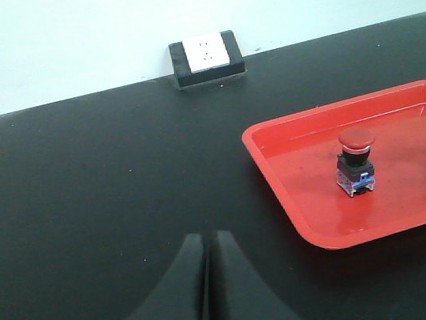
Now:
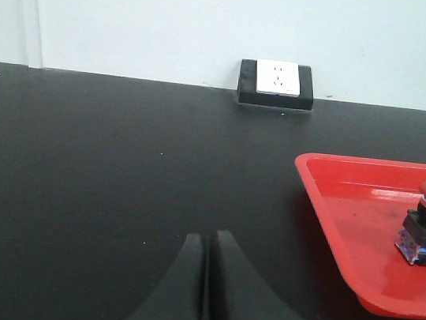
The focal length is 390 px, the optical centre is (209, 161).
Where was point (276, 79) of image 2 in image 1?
[205, 54]
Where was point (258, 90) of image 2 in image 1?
[193, 71]
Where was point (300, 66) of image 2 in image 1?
[222, 33]
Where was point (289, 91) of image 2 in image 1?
[220, 61]
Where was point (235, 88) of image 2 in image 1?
[172, 73]
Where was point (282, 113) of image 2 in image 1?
[221, 85]
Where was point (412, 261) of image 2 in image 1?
[352, 194]
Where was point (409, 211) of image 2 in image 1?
[338, 156]
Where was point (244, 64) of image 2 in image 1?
[172, 49]
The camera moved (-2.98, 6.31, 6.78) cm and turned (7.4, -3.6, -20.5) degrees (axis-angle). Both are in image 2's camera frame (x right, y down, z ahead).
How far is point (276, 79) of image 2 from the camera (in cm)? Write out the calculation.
Same point in image 1: (205, 54)
Lens distortion: small
Corrected for the turn = (205, 54) rotated by (-7.4, 3.6, 20.5) degrees = (257, 115)
Disparity in y = 115 − 79 = 36 px
Pixels from centre = 115 − 161 = -46 px
Depth = (focal length × move down − pixels from centre × move ahead) ÷ disparity = (390 × 6.31 − (-46) × 6.78) ÷ 36 = (2460.9 − (-311.88)) ÷ 36 = 2772.78 ÷ 36 = 77.0 cm
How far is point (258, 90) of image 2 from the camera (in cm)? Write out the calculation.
Same point in image 1: (193, 71)
Lens distortion: small
Corrected for the turn = (193, 71) rotated by (-7.4, 3.6, 20.5) degrees = (240, 126)
Disparity in y = 126 − 90 = 36 px
Pixels from centre = 126 − 161 = -35 px
Depth = (focal length × move down − pixels from centre × move ahead) ÷ disparity = (390 × 6.31 − (-35) × 6.78) ÷ 36 = (2460.9 − (-237.3)) ÷ 36 = 2698.2 ÷ 36 = 74.9 cm
